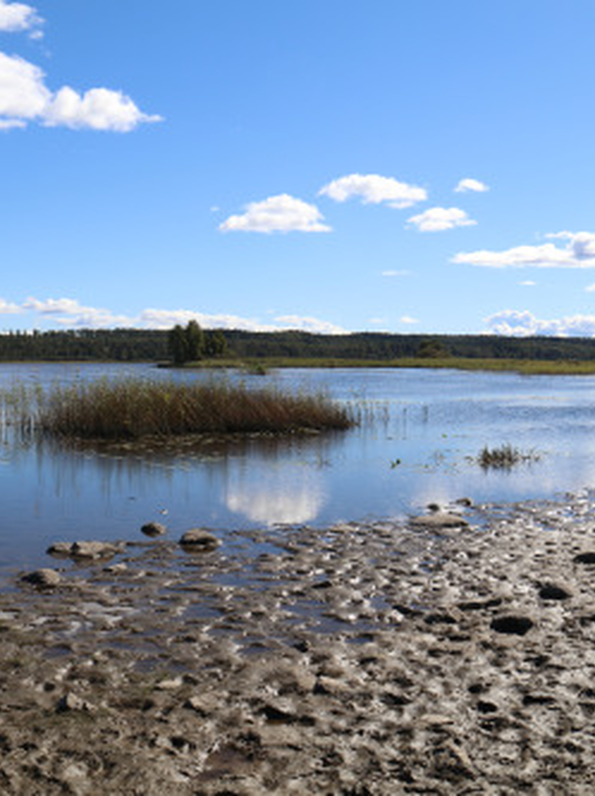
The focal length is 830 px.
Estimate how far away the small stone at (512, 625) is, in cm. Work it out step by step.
Edges: (491, 622), (534, 626)
True size ≈ 39.9 cm
Apparent size = √((534 − 491)² + (626 − 622)²) = 43 px
Distance from the camera = focal length × true size ÷ apparent size = 830 × 39.9 ÷ 43 = 770.2 cm
